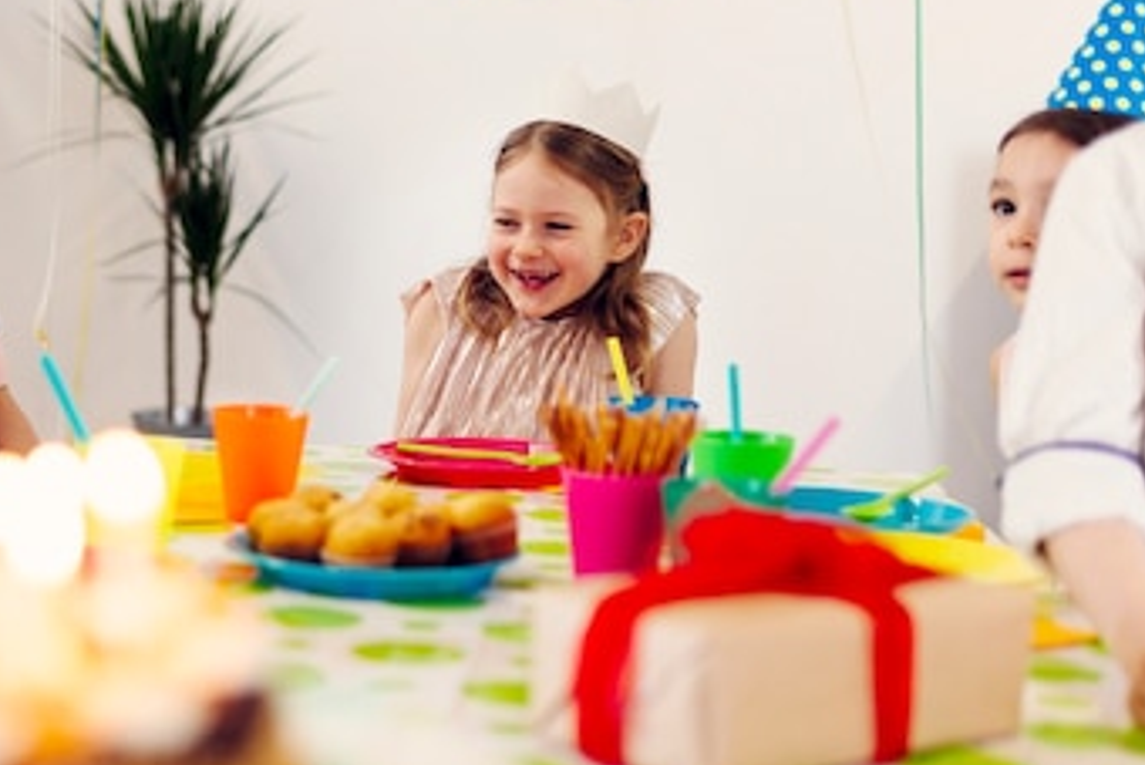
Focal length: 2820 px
Hey, how wide's the red ribbon bow on gift, in feet? Leave out the unit.
0.6
Can you tell me whether the wrapped gift box or the birthday cake is closer to the camera?
birthday cake
Can you tell how far the red ribbon bow on gift is from the camera, in feet? Leave out the unit.
4.9
